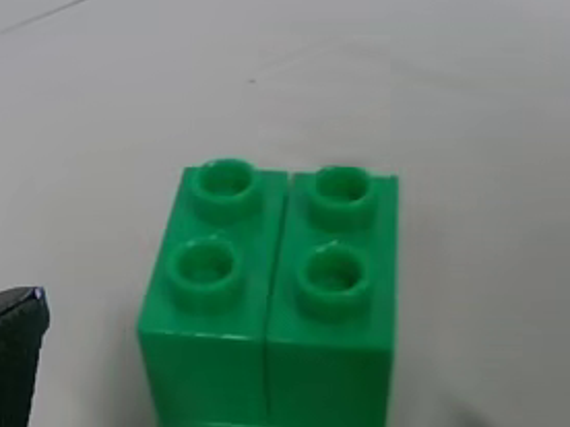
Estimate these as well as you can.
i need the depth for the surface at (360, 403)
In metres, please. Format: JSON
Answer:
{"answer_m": 0.096}
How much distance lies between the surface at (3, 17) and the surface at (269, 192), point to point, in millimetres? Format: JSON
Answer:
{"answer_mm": 137}
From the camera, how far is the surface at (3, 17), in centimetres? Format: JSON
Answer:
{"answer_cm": 21.5}
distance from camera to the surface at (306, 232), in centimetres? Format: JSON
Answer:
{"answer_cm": 10.3}
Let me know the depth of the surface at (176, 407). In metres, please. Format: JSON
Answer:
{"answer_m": 0.101}
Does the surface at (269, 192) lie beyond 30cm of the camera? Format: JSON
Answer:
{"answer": false}
